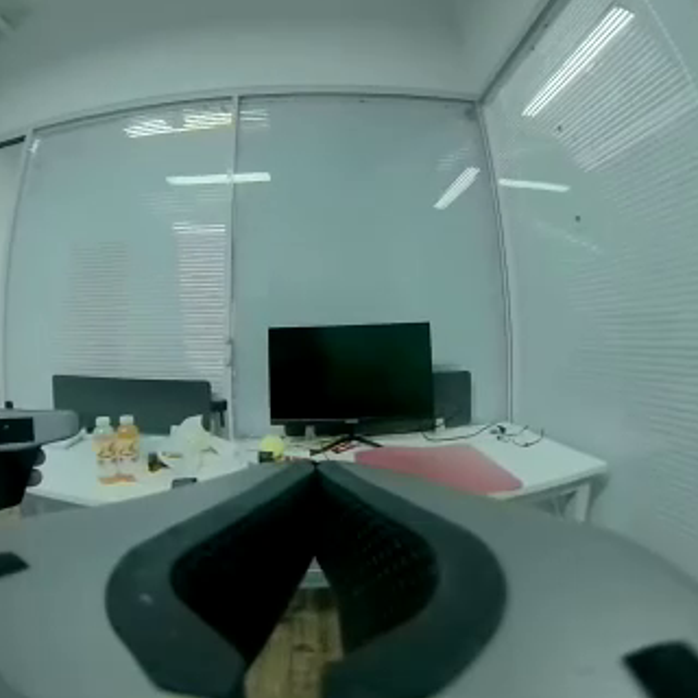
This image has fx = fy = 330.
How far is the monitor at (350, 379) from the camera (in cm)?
124.2
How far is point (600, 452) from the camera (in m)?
0.81
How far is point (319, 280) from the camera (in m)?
1.42
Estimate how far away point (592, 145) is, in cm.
83.3
